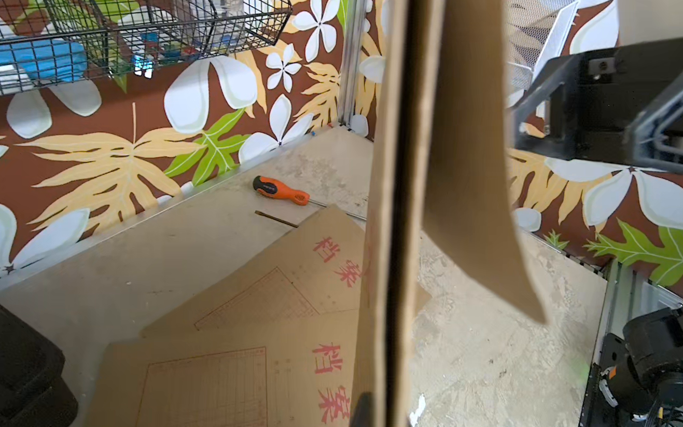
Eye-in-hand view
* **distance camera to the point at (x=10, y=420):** 32 cm.
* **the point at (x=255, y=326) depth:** 50 cm.
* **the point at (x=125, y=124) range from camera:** 58 cm.
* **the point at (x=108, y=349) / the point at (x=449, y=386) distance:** 44 cm.
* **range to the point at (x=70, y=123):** 53 cm.
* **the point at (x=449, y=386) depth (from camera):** 46 cm.
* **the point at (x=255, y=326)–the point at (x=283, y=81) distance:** 50 cm.
